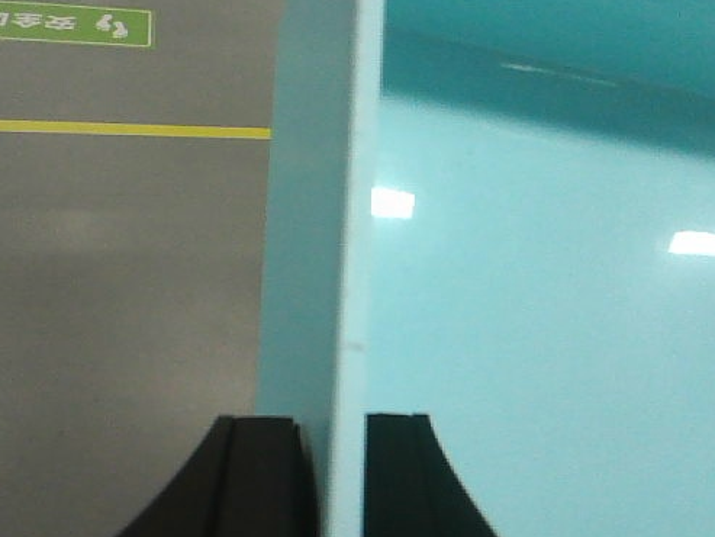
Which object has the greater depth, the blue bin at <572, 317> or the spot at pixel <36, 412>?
The spot at pixel <36, 412>, by depth.
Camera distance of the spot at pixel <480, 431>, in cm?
Approximately 20.6 cm.
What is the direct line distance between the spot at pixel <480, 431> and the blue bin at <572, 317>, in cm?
Best guess: 4.6 cm.
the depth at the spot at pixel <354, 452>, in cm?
Estimated at 9.0 cm.
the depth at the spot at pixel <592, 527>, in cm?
I'd say 21.2 cm.
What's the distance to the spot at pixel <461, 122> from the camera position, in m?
That's 0.233 m.
